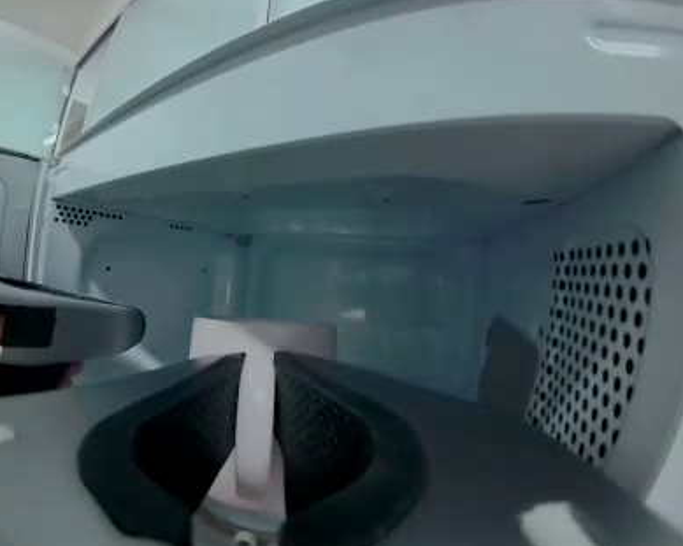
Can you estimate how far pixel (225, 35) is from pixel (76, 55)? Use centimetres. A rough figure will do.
244 cm
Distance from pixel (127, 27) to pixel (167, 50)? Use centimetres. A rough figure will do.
83 cm
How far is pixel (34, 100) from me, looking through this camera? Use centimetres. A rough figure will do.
92 cm
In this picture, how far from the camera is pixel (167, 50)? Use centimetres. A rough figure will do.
63 cm
